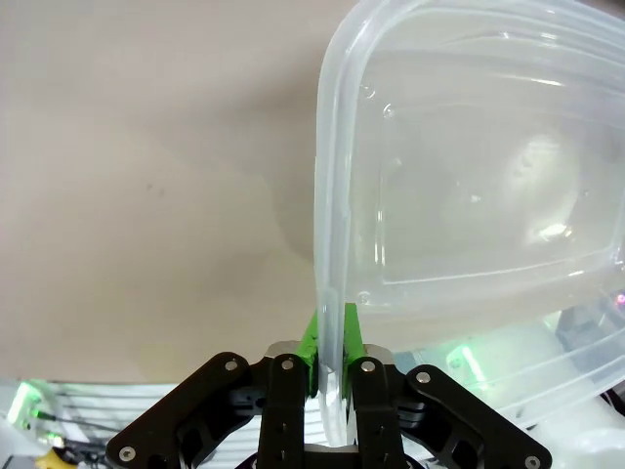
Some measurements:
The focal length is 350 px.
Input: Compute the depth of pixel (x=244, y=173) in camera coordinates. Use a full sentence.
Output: From the viewpoint of this photo, pixel (x=244, y=173) is 19.5 centimetres away.
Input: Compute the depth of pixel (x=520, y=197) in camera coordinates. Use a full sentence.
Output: From the viewpoint of this photo, pixel (x=520, y=197) is 21.2 centimetres away.
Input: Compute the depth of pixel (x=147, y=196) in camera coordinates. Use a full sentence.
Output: From the viewpoint of this photo, pixel (x=147, y=196) is 19.3 centimetres away.
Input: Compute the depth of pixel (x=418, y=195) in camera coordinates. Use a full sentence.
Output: From the viewpoint of this photo, pixel (x=418, y=195) is 20.1 centimetres away.
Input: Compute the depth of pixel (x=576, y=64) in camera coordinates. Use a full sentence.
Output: From the viewpoint of this photo, pixel (x=576, y=64) is 17.6 centimetres away.
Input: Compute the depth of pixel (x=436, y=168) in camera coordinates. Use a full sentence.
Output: From the viewpoint of this photo, pixel (x=436, y=168) is 19.5 centimetres away.
